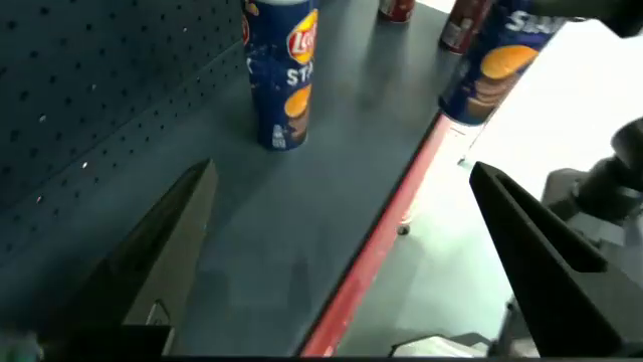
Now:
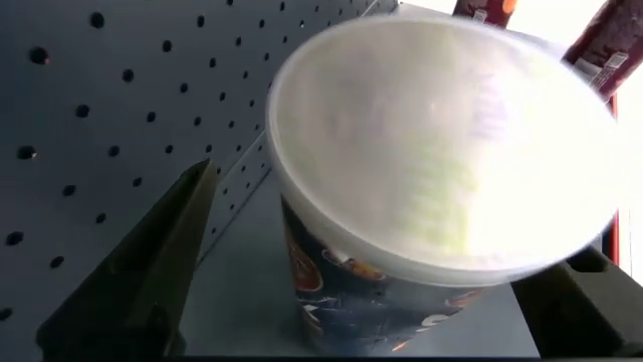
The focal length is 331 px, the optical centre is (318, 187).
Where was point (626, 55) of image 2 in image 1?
[470, 20]
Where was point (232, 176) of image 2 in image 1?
[230, 53]
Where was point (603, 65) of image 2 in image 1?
[460, 26]
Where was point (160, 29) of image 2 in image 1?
out of view
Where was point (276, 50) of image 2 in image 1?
out of view
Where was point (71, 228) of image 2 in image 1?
[163, 37]
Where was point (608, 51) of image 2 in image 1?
[462, 17]
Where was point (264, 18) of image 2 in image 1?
out of view
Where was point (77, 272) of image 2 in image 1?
[161, 61]
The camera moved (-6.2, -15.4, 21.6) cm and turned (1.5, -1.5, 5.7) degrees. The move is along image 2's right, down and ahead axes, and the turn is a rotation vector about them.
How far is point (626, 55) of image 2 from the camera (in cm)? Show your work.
Match in image 1: (470, 20)
Lens distortion: small
Corrected for the turn = (470, 20) rotated by (-1.5, 1.5, -5.7) degrees = (461, 14)
Parallax in x = 461 − 626 = -165 px
Pixels from centre = 461 − 318 = 143 px
Depth = (focal length × move right − pixels from centre × move ahead) / parallax = (331 × (-6.2) − 143 × 21.6) / (-165) = (-2052.2 − 3088.8) / (-165) = -5141 / (-165) = 31.2 cm
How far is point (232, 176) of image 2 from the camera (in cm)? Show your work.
Match in image 1: (230, 53)
Lens distortion: small
Corrected for the turn = (230, 53) rotated by (-1.5, 1.5, -5.7) degrees = (228, 73)
Parallax in y = 73 − 176 = -103 px
Pixels from centre = 73 − 187 = -114 px
Depth = (focal length × move down − pixels from centre × move ahead) / parallax = (331 × (-15.4) − (-114) × 21.6) / (-103) = (-5097.4 − (-2462.4)) / (-103) = -2635 / (-103) = 25.6 cm
